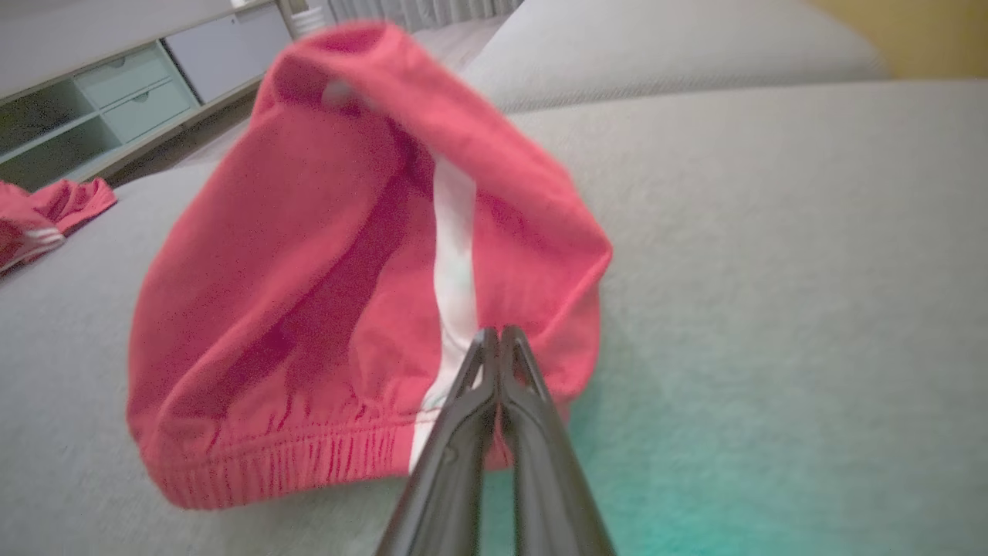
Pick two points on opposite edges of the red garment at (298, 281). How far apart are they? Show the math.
True size ≈ 14.8 cm
Edges: (129, 355), (560, 167)
Size in the image = sqrt((560 - 129)^2 + (355 - 167)^2) = 470 px
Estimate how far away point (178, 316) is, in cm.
11.4
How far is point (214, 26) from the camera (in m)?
1.924
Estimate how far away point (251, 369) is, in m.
0.122
